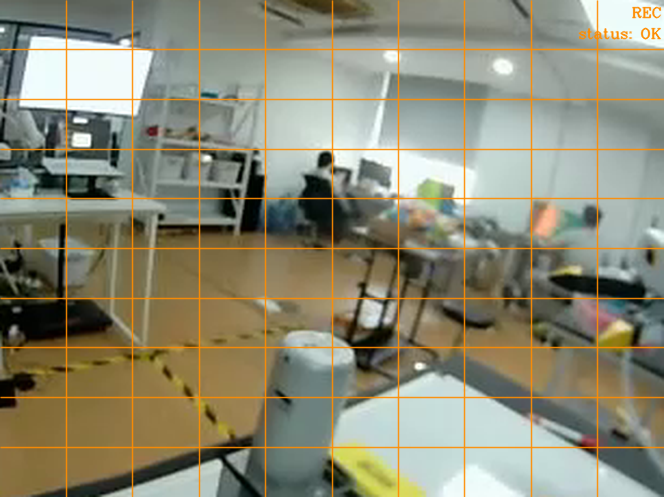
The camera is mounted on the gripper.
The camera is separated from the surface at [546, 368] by 10.7 feet.
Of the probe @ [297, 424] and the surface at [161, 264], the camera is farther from the surface at [161, 264].
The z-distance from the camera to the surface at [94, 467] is 4.1 feet.
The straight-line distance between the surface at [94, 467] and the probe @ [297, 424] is 4.5 feet.
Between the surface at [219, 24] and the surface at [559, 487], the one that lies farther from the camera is the surface at [219, 24].
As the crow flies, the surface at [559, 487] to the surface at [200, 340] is 7.1 feet.
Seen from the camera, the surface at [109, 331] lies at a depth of 7.2 feet.
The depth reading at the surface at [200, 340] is 7.8 feet.
